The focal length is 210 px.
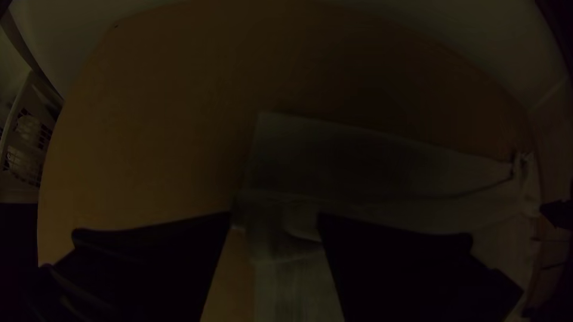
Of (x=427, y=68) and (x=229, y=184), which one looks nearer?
(x=229, y=184)

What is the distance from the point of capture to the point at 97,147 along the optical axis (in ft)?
0.472

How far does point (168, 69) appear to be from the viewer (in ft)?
0.574

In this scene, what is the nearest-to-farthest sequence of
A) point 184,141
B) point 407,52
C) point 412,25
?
1. point 184,141
2. point 407,52
3. point 412,25

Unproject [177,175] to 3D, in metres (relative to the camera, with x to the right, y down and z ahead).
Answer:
(-0.071, 0.009, 0.141)

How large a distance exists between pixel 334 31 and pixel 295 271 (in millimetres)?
256

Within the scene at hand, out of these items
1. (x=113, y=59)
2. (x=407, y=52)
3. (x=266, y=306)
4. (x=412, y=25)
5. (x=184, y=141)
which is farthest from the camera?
(x=412, y=25)

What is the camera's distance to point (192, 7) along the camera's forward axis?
21.9 centimetres

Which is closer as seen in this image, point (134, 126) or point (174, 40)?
point (134, 126)

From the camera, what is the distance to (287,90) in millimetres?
170

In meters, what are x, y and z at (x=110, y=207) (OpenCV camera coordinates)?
(-0.134, 0.037, 0.128)

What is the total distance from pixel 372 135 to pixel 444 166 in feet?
0.298

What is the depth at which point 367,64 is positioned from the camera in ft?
0.629

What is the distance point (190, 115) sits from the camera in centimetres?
15.8

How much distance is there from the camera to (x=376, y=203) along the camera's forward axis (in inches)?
5.10

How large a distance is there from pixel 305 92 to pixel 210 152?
0.311ft

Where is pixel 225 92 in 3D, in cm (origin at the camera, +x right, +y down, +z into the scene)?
(-4.1, -6.1, 16.7)

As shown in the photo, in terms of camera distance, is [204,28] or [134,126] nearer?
[134,126]

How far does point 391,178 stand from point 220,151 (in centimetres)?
13.4

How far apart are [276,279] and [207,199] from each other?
7.2 cm

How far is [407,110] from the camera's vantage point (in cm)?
17.5

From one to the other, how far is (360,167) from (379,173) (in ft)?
0.058

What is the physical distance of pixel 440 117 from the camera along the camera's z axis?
17.9 cm
